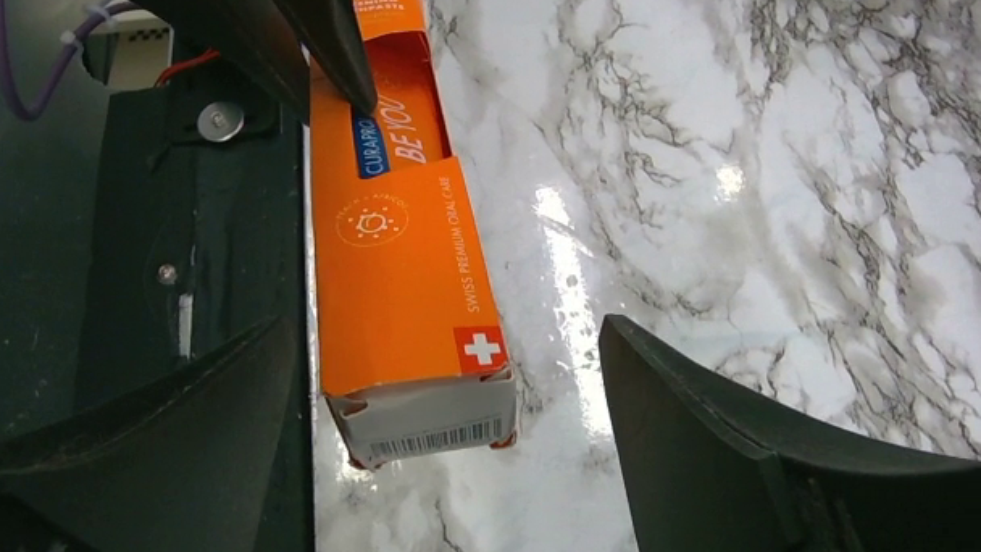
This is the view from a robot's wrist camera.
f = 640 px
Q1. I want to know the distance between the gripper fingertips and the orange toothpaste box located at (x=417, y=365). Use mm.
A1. My estimate: 33 millimetres.

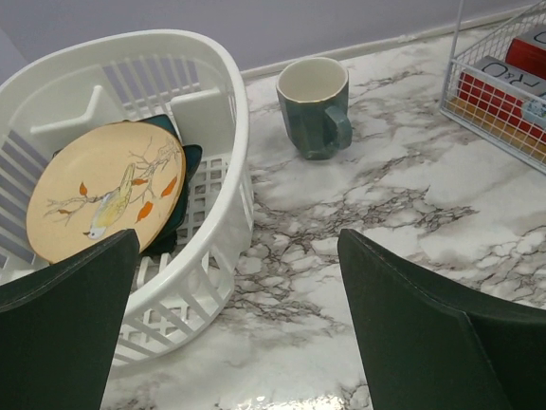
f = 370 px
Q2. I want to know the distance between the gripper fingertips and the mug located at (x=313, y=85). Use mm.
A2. My estimate: 351 millimetres.

